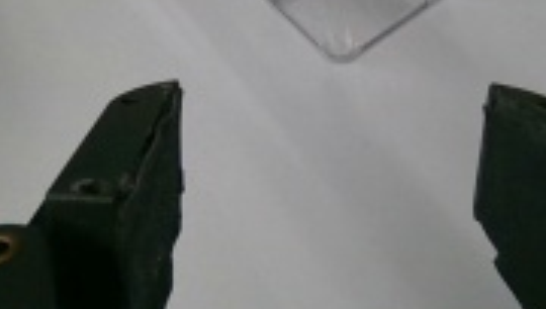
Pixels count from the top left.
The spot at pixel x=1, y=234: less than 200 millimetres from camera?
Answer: yes
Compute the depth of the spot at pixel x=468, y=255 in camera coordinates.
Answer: 215 millimetres
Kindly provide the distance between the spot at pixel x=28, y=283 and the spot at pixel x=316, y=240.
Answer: 168 millimetres
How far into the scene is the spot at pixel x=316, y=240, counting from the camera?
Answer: 226 millimetres
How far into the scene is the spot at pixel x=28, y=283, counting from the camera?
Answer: 63 millimetres
